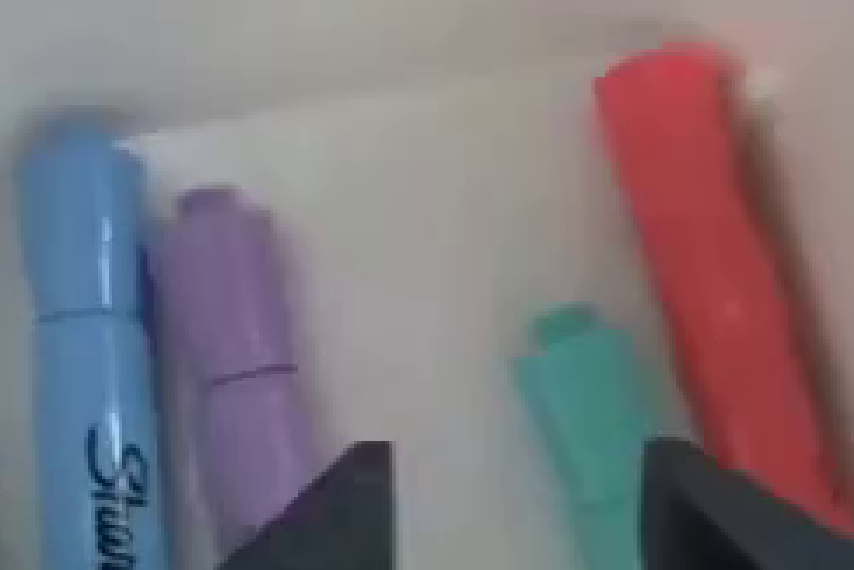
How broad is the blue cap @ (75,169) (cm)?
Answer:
1.6
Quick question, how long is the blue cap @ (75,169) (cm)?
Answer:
2.8
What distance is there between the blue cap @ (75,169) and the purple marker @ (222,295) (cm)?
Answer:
2.6
